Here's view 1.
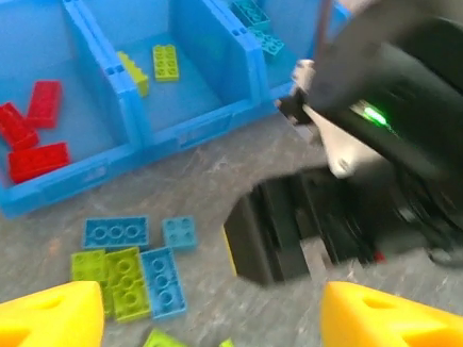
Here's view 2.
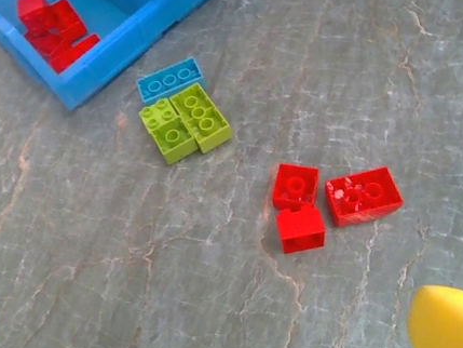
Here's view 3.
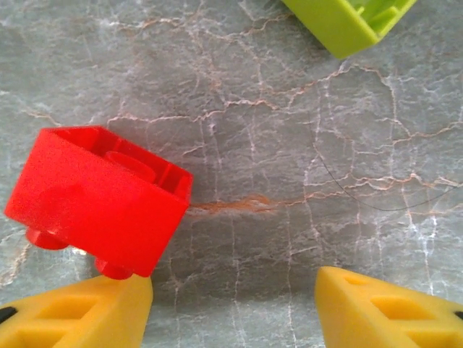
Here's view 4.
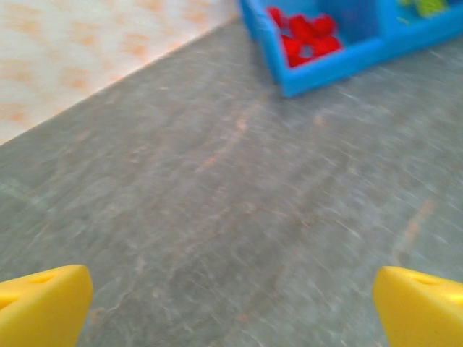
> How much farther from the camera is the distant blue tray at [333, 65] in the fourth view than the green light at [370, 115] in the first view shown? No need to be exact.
21cm
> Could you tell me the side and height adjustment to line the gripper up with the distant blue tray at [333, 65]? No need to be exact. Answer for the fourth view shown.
right: 13cm / up: 4cm
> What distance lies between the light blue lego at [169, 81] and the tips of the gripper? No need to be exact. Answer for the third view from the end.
approx. 35cm
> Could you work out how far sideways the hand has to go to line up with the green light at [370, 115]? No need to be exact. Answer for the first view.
right: 6cm
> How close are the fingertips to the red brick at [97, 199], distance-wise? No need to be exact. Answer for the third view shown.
approx. 6cm
